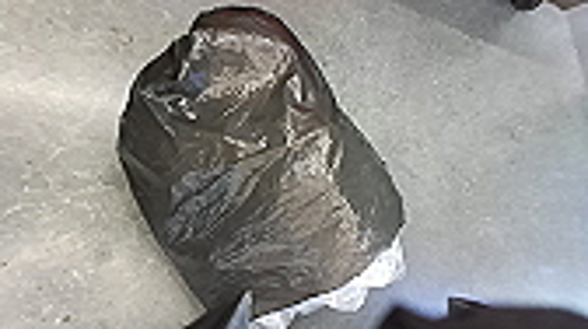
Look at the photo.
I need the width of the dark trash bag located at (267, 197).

About 0.240 m across.

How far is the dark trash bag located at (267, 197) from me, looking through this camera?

I'd estimate 0.323 m.

